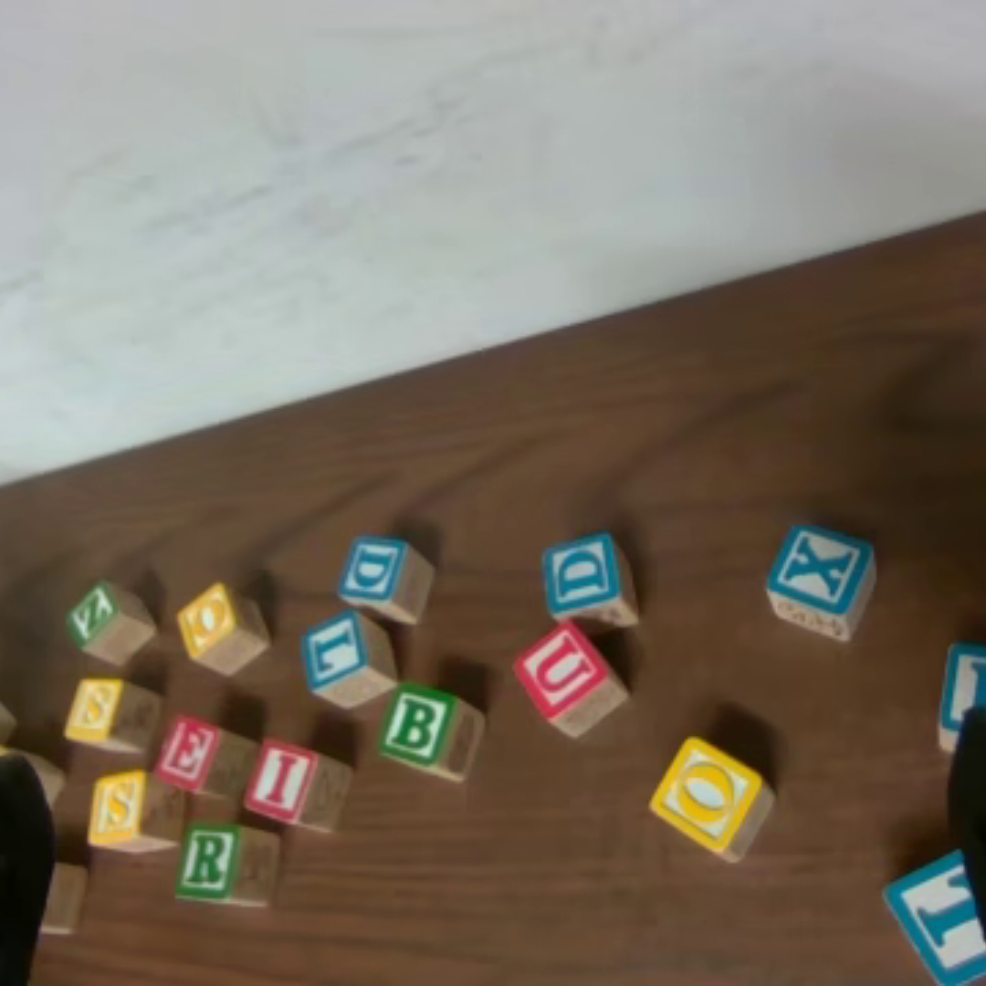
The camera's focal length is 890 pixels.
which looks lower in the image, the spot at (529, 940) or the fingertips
The spot at (529, 940)
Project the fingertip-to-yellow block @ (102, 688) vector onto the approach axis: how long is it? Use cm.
About 29.3 cm
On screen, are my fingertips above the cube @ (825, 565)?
No
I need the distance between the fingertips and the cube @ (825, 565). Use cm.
About 26.3 cm
